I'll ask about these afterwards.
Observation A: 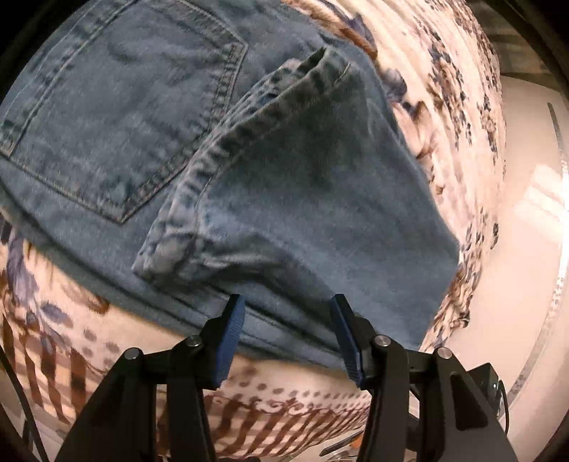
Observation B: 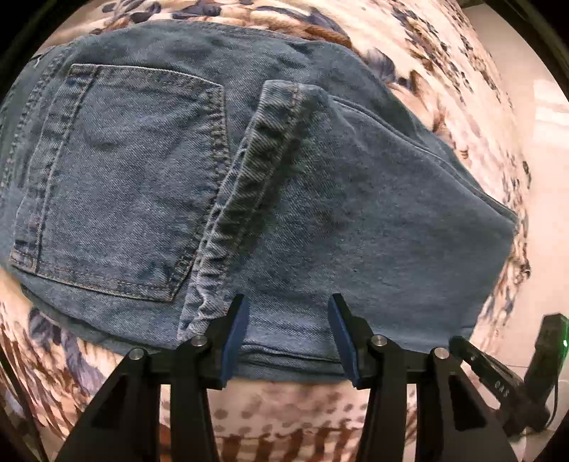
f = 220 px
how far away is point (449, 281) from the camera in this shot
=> 0.154 m
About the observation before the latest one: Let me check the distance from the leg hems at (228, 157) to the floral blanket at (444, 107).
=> 0.300 m
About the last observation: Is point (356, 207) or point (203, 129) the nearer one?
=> point (203, 129)
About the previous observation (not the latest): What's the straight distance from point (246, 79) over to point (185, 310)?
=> 0.147 m
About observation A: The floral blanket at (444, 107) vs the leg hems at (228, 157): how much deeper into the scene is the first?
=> 0.087 m
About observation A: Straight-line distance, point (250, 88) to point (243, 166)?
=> 0.051 m
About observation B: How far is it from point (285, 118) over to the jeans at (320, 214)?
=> 0.052 m
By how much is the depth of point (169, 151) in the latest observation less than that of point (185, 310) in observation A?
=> 0.031 m
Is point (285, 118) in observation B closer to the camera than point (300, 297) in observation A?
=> yes
